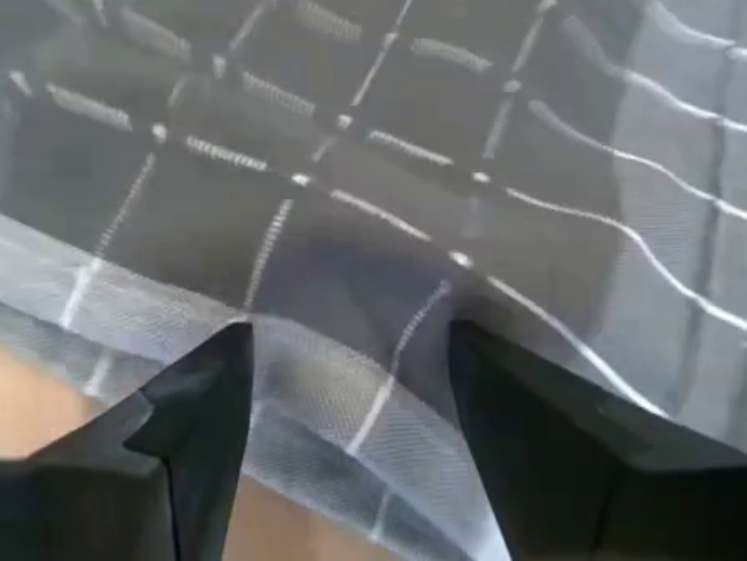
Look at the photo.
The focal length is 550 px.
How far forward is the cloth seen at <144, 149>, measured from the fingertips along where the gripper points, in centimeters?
3.0 centimeters

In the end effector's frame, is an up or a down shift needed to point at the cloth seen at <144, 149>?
up

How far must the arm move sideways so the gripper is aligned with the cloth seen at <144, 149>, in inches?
1.9 inches left

